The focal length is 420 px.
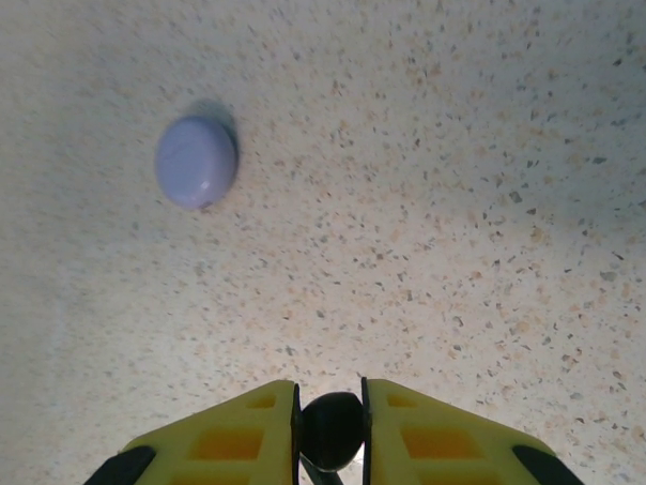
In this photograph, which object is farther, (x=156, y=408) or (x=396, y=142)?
(x=156, y=408)

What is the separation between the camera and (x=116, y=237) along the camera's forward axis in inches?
10.95

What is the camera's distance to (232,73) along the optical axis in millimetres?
225

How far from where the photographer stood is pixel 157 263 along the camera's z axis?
0.257 m

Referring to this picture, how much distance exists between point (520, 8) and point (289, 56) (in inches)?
4.09

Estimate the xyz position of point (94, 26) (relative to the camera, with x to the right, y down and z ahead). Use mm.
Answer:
(-159, -150, 290)

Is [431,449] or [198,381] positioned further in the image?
[198,381]

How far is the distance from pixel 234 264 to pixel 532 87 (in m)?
0.159

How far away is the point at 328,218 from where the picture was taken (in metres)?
0.195

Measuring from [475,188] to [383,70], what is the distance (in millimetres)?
66

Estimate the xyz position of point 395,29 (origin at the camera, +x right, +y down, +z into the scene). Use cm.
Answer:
(3.1, -9.0, 17.8)

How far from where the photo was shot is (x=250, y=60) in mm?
218

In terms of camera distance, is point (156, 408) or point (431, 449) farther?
point (156, 408)

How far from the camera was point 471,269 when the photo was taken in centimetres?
16.2

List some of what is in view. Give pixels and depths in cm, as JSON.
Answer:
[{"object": "black earbud", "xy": [334, 428], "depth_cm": 8.3}, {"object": "closed lavender round case", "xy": [197, 160], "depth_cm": 21.2}]

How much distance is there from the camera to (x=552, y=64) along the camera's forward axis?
148 millimetres

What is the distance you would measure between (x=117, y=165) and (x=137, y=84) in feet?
0.178

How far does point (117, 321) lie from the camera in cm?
27.9
